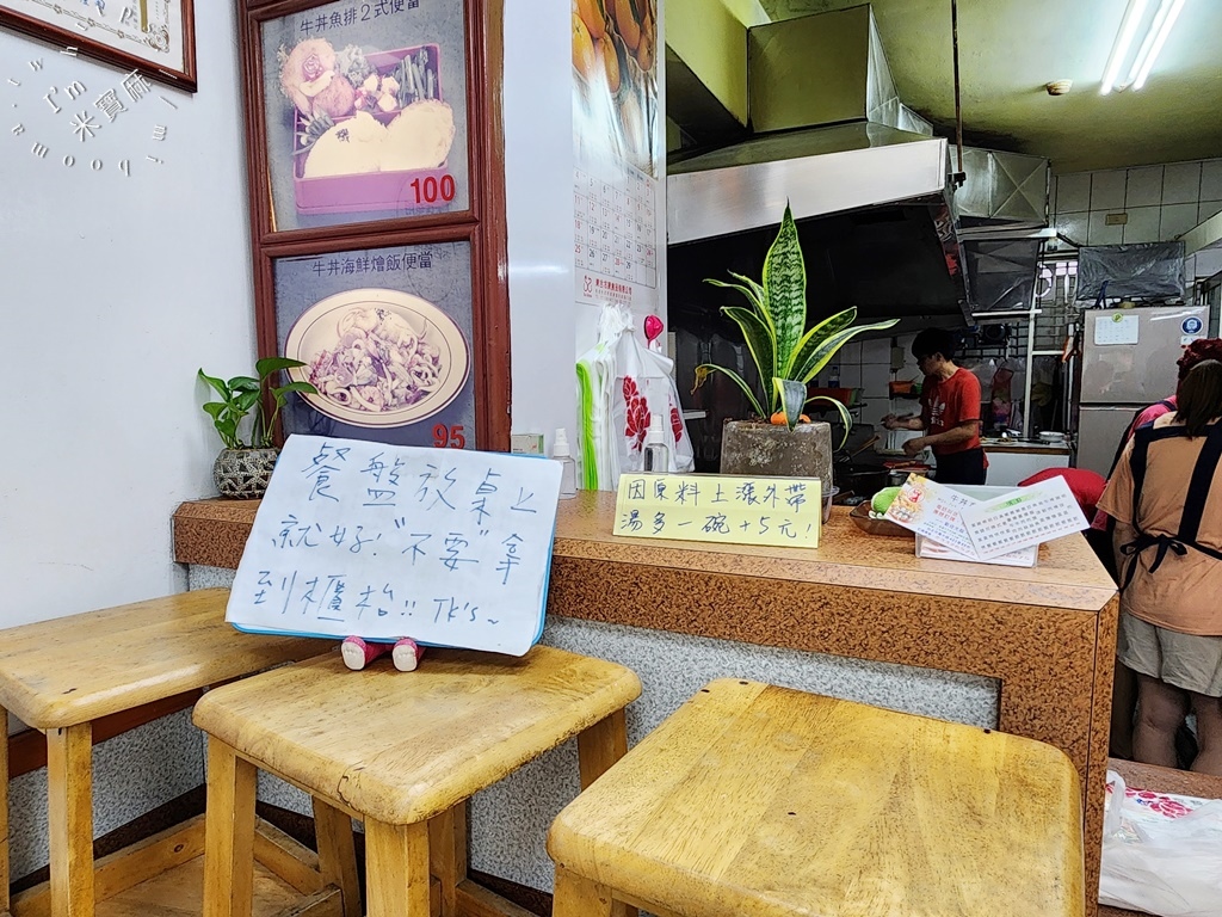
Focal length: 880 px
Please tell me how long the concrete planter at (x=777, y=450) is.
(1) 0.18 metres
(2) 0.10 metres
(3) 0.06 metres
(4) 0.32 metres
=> 1
